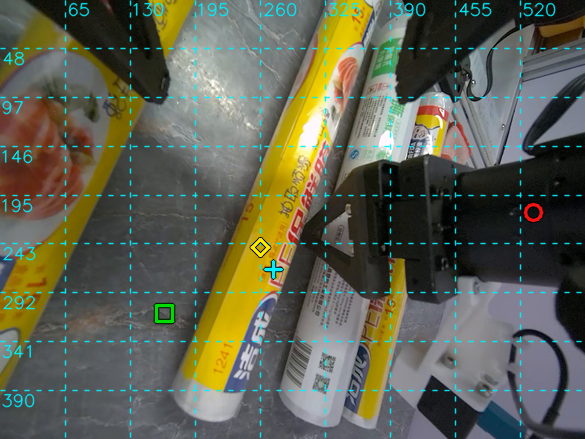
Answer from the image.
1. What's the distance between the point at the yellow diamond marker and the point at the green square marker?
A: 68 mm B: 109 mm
A
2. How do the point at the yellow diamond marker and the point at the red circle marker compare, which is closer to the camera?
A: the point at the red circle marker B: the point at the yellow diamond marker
A
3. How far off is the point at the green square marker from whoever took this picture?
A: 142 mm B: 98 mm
A
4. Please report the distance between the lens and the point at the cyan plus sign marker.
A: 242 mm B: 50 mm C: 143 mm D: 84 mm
C
